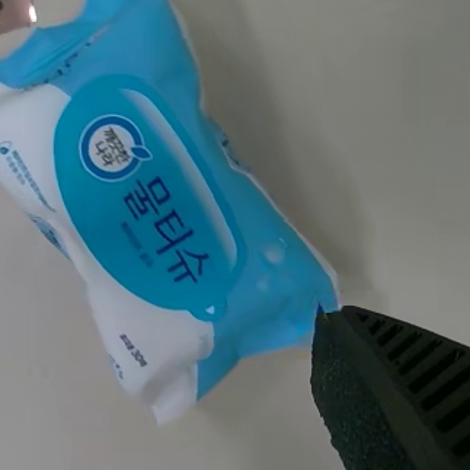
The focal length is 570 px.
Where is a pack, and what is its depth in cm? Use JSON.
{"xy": [157, 224], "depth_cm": 18.1}
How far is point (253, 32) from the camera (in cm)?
21.9
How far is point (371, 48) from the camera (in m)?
0.22
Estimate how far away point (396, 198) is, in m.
0.23
